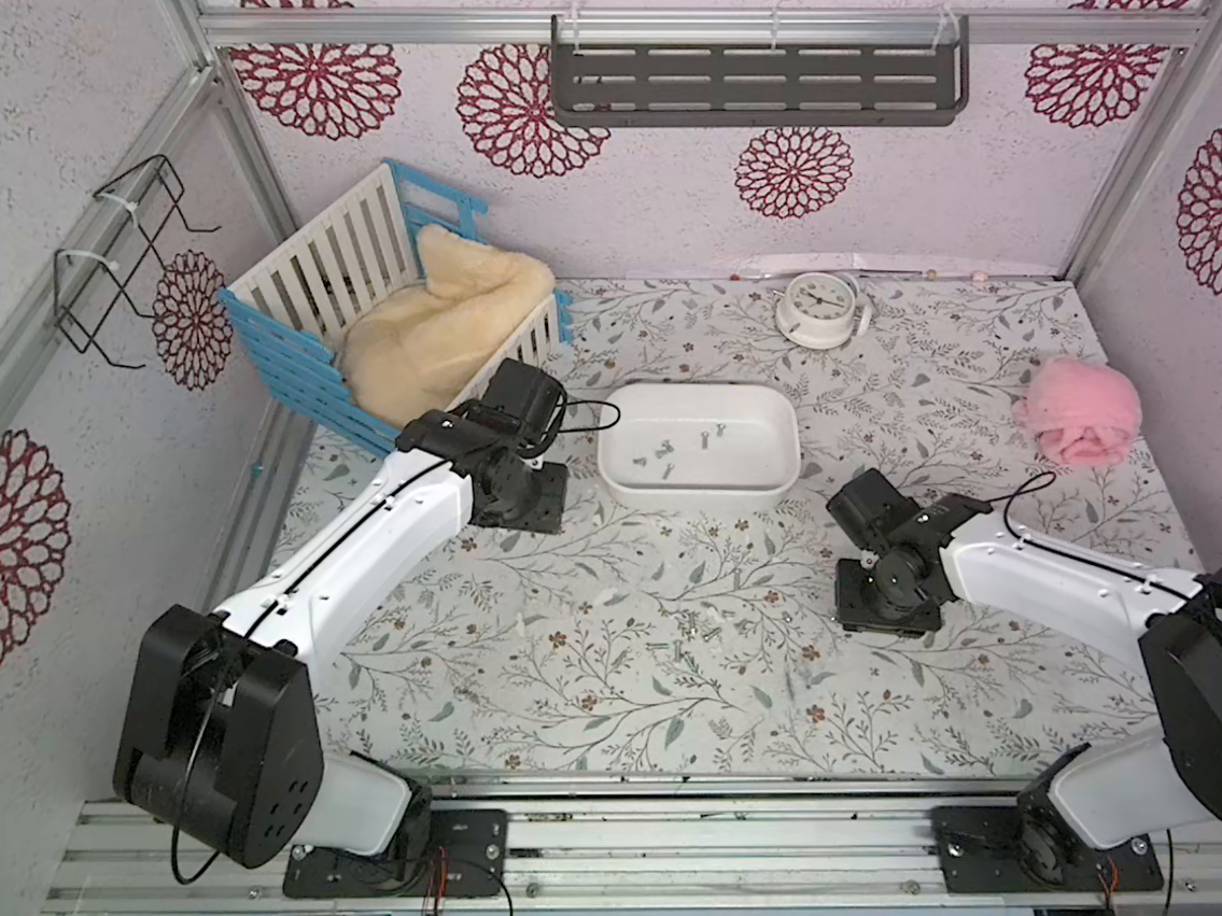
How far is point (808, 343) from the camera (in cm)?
115.6
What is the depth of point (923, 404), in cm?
109.8
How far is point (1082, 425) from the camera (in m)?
0.967
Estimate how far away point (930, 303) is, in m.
1.217
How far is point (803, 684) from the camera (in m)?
0.858
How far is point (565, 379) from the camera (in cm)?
112.5
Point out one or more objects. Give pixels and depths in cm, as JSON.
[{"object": "white storage box", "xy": [669, 437], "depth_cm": 105.3}, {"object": "white alarm clock", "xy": [819, 309], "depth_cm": 115.1}, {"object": "cream plush cloth", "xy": [474, 293], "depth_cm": 111.7}, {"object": "pink plush toy", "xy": [1082, 414], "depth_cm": 96.8}]
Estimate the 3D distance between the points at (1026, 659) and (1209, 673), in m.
0.470
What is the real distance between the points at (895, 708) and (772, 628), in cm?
14.9
